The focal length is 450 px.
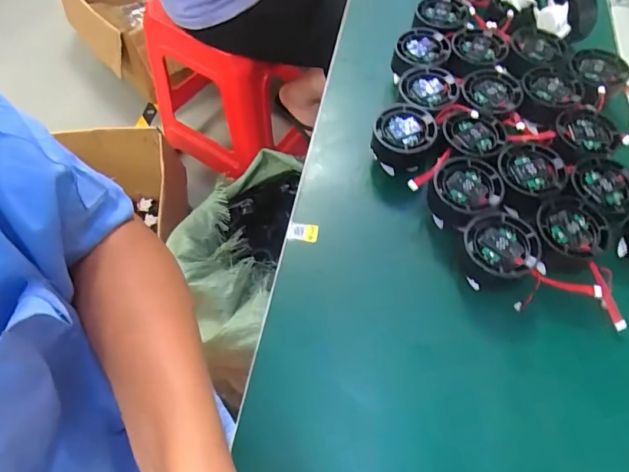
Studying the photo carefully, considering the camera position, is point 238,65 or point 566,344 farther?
point 238,65

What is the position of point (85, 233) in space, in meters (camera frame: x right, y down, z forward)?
(-0.144, -0.002, 0.277)

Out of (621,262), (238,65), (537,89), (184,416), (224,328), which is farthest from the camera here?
(238,65)

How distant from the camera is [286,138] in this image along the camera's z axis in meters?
1.216

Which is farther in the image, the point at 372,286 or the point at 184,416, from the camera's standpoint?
the point at 372,286

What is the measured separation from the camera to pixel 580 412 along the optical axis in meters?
0.304

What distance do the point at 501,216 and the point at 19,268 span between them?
315mm

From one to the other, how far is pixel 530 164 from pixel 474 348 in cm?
15.2

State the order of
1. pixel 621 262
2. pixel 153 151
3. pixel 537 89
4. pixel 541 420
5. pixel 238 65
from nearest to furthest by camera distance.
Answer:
pixel 541 420, pixel 621 262, pixel 537 89, pixel 238 65, pixel 153 151

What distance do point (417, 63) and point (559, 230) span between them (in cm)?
19.4

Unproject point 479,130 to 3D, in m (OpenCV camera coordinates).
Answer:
(0.139, -0.089, 0.377)

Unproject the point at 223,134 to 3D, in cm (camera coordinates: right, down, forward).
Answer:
(-28.6, -32.0, 139.9)

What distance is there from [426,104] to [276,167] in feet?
1.702

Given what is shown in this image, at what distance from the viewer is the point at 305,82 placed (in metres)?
0.995

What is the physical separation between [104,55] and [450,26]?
1118mm

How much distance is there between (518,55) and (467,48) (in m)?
0.047

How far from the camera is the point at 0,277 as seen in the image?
8.76 inches

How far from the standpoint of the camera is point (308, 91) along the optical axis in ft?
3.349

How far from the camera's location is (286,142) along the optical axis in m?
1.226

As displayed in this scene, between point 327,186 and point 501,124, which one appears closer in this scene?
point 501,124

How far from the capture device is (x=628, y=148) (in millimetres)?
422

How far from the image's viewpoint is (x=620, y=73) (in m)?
0.407

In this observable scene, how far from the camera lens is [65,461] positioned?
0.905 feet
